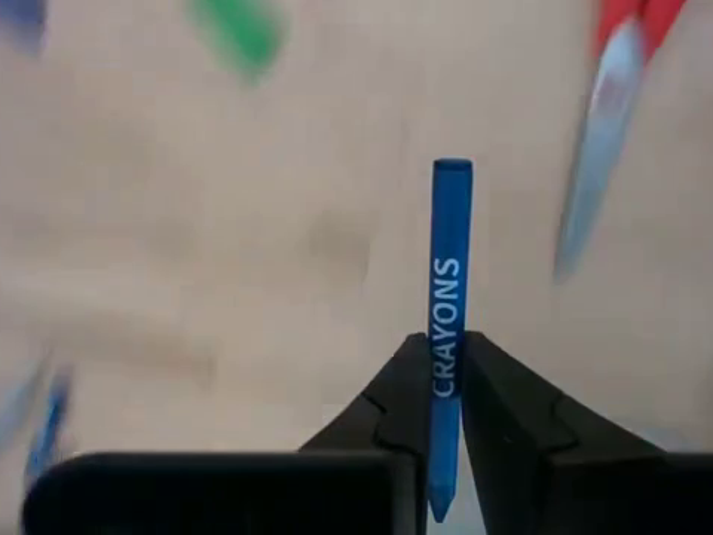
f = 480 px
<question>What's the range from the camera to the spot at pixel (128,294)? Answer in a sentence.</question>
<answer>From the viewpoint of this photo, the spot at pixel (128,294) is 276 millimeters away.</answer>
<question>Please determine how far apart the blue crayon seen at (449,290) and the spot at pixel (471,39) are. Answer in a sentence.</question>
<answer>The segment joining the blue crayon seen at (449,290) and the spot at pixel (471,39) has a length of 152 millimeters.</answer>
<question>How far is the spot at pixel (128,294) from the spot at pixel (678,170)? Answer in a sentence.</question>
<answer>Measured in 3D, the distance from the spot at pixel (128,294) to the spot at pixel (678,170) is 283 millimeters.</answer>
<question>How far into the scene is the blue crayon seen at (449,290), counting from the camera? Answer in a sentence.</question>
<answer>The blue crayon seen at (449,290) sits 94 millimeters from the camera.</answer>
<question>Give me the range from the camera to the spot at pixel (528,434). Answer in a sentence.</question>
<answer>From the lens, the spot at pixel (528,434) is about 60 millimeters away.</answer>
<question>Can you tell how far the spot at pixel (67,179) is from the camera? Answer in a sentence.</question>
<answer>The camera sees the spot at pixel (67,179) at a depth of 264 millimeters.</answer>
<question>Depth estimate for the spot at pixel (678,170), please. Answer in a sentence.</question>
<answer>The range from the camera to the spot at pixel (678,170) is 196 millimeters.</answer>
